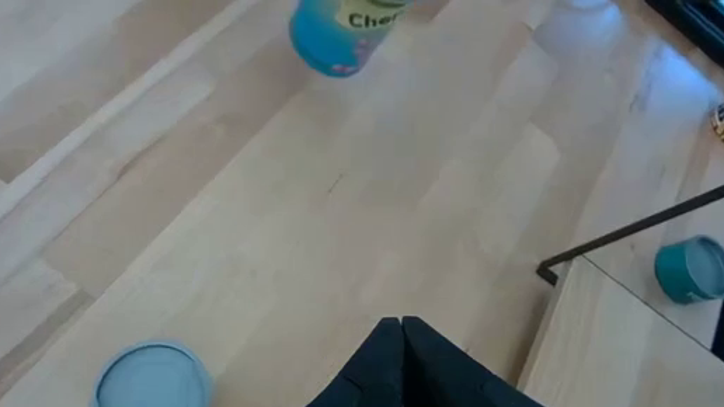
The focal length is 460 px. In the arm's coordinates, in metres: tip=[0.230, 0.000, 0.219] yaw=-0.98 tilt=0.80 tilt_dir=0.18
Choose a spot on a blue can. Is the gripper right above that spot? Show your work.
Blue can: at (338, 27)
Where the gripper would land: (245, 397)
Error right in the picture ≈ 0.028 m
Error up in the picture ≈ 0.243 m
Picture right, in the arm's axes = (cos(yaw), sin(yaw)) = (cos(-0.98), sin(-0.98)) = (0.557, -0.830)
Picture up, in the arm's axes = (-sin(yaw), cos(yaw)) = (0.830, 0.557)
Move = error right × picture right + error up × picture up = 0.028 × (0.557, -0.830) + 0.243 × (0.830, 0.557) = (0.217, 0.112) m
New position = tip + move = (0.230, 0.000) + (0.217, 0.112) = (0.447, 0.112) m
Distance to move = √(0.217² + 0.112²) = 0.244 m
Lined up (within 0.02 m)? 0.244 ≥ 0.02, so no
